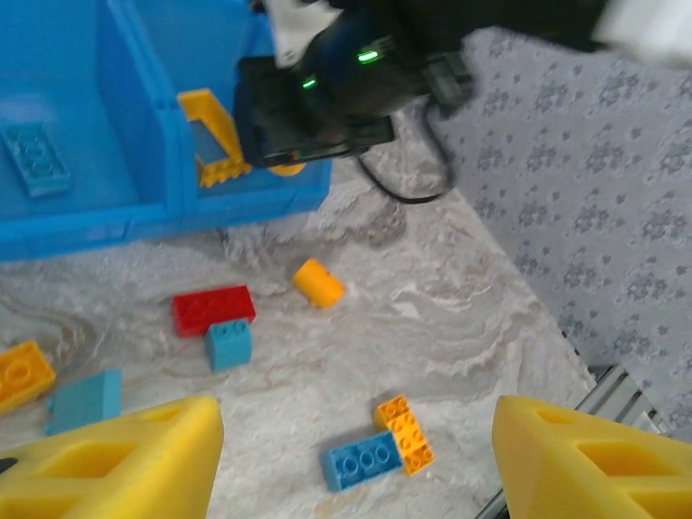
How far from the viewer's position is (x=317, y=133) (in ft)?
0.866

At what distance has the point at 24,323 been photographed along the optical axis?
0.309 m

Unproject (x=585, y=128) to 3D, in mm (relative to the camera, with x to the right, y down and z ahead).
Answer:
(322, -181, 578)

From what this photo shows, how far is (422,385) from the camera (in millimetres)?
440

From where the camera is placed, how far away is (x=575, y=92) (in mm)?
577

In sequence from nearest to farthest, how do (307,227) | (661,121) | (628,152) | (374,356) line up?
(374,356)
(307,227)
(661,121)
(628,152)

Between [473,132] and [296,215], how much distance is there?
1.261 feet

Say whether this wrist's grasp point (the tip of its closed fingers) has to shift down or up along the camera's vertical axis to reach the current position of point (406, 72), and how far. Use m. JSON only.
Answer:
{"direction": "up", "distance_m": 0.118}

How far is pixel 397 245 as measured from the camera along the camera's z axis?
21.00 inches

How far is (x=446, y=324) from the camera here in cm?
49.9

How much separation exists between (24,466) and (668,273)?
667 millimetres

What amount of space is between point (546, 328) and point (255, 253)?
40.8 centimetres

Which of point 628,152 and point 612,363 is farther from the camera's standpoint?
point 612,363

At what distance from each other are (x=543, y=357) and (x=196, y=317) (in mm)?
433

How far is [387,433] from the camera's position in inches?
14.45

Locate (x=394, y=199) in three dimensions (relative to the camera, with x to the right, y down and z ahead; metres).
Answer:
(0.058, -0.082, 0.577)

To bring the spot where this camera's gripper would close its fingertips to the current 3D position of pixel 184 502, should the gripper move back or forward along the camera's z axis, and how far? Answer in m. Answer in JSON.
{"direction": "back", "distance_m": 0.018}

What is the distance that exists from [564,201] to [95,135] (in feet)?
1.987

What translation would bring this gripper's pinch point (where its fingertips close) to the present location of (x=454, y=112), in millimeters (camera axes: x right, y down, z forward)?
(46, -103, 102)

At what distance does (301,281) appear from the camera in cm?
41.7

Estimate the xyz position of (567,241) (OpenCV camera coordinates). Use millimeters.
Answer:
(324, -28, 633)

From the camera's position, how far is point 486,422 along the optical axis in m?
0.451

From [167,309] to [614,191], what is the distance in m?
0.571

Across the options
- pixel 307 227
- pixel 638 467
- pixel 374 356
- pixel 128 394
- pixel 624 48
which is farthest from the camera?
pixel 307 227

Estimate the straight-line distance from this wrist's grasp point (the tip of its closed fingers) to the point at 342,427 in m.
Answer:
0.306

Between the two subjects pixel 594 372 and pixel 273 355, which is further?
pixel 594 372
